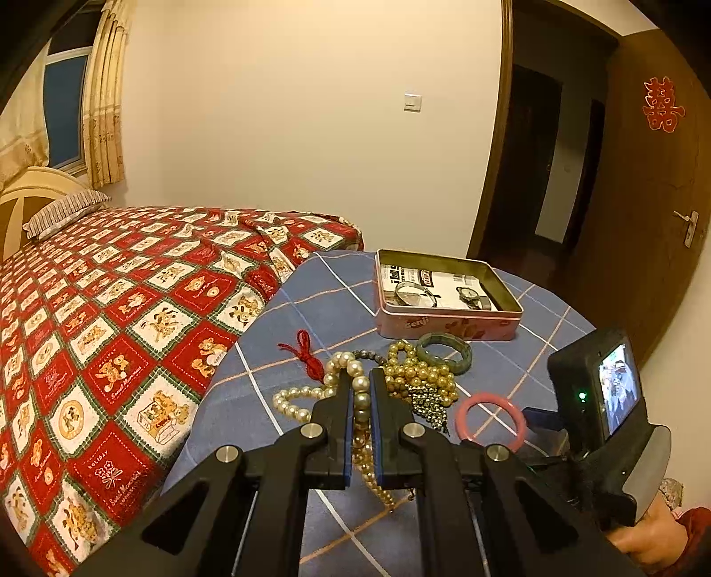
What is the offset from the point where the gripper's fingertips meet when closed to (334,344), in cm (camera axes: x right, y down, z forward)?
(-2.7, 1.0, 18.4)

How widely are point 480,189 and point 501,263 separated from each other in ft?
3.59

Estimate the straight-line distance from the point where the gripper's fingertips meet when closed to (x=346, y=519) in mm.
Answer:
122

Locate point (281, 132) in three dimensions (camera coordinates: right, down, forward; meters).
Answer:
(-0.455, -1.040, 1.351)

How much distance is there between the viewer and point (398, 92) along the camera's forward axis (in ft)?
3.61

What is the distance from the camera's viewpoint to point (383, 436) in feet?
0.25

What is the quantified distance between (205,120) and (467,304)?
6.677ft

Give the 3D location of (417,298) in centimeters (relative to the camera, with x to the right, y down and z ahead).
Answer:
(8.8, -1.0, 40.4)

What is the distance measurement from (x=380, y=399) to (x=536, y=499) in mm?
63

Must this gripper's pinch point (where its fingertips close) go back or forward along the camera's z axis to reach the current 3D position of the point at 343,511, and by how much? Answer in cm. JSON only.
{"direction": "forward", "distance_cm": 2.8}

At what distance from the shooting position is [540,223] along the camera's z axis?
2.62 m

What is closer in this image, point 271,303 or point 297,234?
point 271,303

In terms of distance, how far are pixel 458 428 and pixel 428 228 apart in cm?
141.0

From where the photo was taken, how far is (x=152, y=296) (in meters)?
0.34

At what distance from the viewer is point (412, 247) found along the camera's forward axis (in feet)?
5.18

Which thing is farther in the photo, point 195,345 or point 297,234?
point 297,234

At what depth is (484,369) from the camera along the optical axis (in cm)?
29.9

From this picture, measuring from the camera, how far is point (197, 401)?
0.24 metres

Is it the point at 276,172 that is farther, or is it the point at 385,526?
the point at 276,172

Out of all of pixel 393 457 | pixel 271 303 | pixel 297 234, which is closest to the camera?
pixel 393 457

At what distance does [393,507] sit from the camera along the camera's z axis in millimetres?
165

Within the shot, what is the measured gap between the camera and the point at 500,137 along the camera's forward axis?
1084 mm

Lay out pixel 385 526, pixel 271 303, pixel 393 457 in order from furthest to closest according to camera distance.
pixel 271 303, pixel 385 526, pixel 393 457

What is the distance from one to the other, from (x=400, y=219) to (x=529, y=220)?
215.5cm

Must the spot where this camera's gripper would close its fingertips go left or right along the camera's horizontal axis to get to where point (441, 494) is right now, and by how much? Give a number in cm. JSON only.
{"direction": "right", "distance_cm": 1.9}

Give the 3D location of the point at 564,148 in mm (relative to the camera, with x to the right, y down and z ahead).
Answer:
(2309, -1771, 2015)

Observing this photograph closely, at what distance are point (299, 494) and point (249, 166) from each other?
1.87 meters
